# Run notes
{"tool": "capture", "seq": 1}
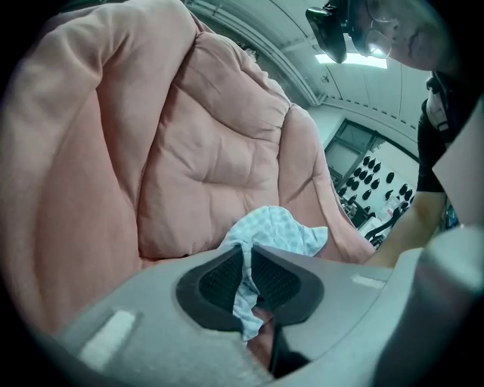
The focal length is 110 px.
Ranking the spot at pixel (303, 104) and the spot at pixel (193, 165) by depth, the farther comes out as the spot at pixel (303, 104).
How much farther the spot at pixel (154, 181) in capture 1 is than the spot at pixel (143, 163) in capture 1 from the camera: 2.8 centimetres.
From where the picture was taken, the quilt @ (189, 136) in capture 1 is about 19.5 centimetres away.
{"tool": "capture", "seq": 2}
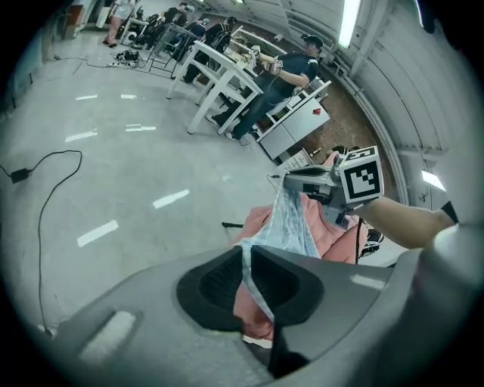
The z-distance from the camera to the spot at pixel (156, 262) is 43.7 centimetres.
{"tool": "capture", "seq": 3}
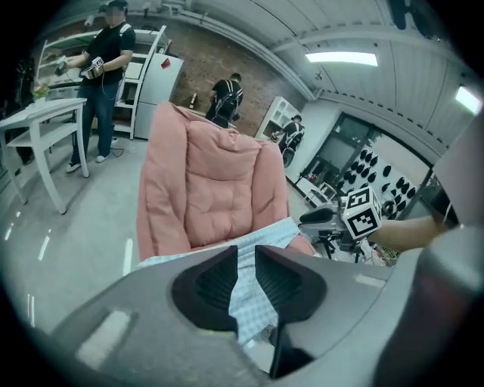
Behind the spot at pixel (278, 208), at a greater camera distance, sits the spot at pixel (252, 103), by 188.5 centimetres.
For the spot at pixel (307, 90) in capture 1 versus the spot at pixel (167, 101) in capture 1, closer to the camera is the spot at pixel (167, 101) in capture 1.
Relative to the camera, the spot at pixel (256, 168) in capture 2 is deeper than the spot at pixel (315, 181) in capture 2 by 153.1 centimetres.
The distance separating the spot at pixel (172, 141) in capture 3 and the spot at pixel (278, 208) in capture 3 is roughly 52.8 centimetres.
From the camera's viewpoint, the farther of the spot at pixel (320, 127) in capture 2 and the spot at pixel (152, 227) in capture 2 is the spot at pixel (320, 127) in capture 2.
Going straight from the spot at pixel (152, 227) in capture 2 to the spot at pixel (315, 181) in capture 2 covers 72.2 centimetres.
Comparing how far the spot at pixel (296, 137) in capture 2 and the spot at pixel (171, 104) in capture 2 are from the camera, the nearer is the spot at pixel (171, 104) in capture 2.
